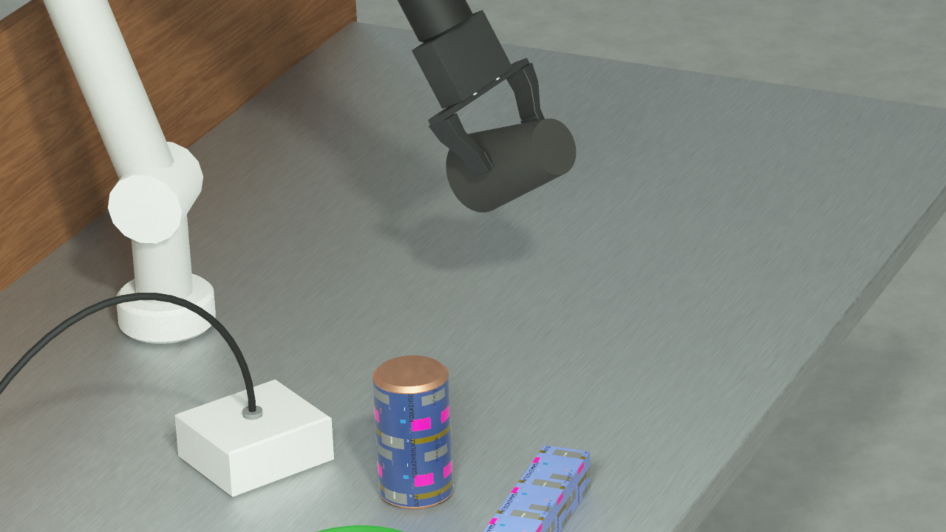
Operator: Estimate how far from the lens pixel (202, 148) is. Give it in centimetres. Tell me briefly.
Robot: I'd estimate 359 cm.
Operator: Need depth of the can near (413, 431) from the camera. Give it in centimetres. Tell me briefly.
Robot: Depth: 284 cm.
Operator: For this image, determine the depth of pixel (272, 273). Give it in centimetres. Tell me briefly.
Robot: About 331 cm from the camera.
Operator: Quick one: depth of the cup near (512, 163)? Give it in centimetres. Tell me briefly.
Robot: Estimated at 303 cm.
